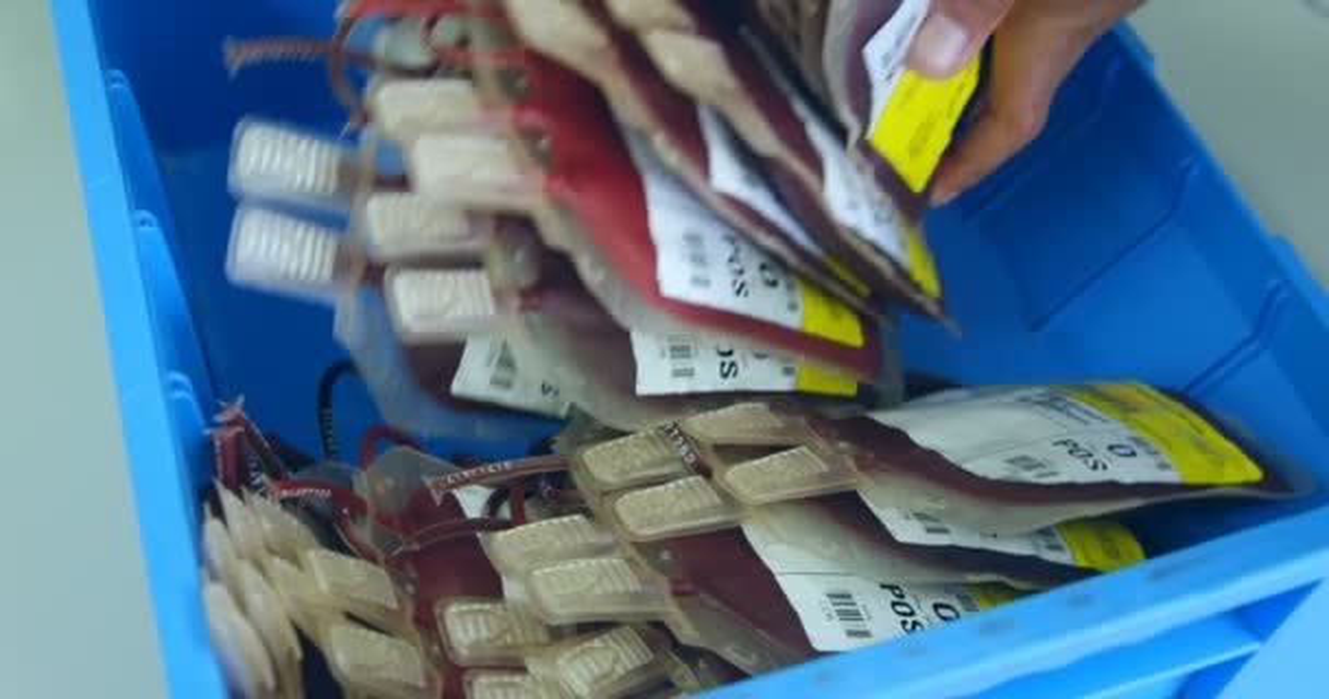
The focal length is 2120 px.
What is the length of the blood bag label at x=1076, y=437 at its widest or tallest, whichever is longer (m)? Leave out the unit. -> 0.12
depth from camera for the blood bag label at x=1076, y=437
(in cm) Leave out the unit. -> 64
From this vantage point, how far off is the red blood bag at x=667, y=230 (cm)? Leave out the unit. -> 62
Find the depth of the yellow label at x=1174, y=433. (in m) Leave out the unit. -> 0.65
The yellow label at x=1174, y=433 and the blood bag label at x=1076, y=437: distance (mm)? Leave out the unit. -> 33
